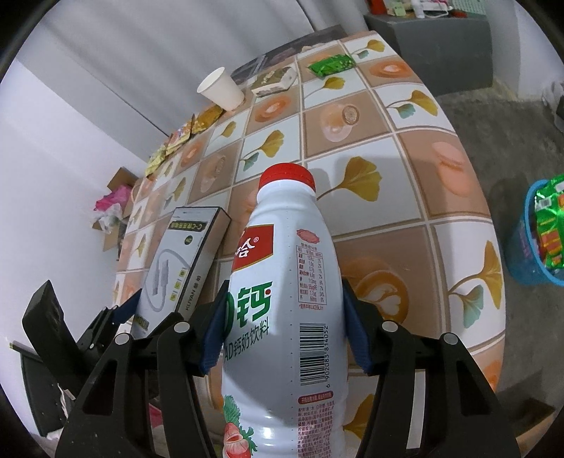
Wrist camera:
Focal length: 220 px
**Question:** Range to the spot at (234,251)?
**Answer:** Somewhere near 222 mm.

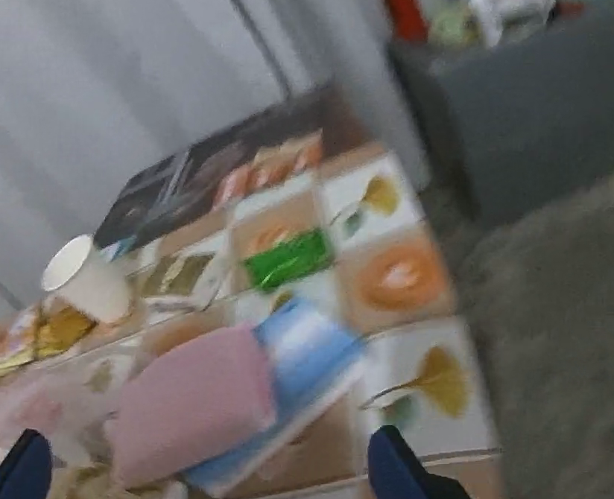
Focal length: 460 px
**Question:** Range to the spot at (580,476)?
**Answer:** Somewhere near 516 mm.

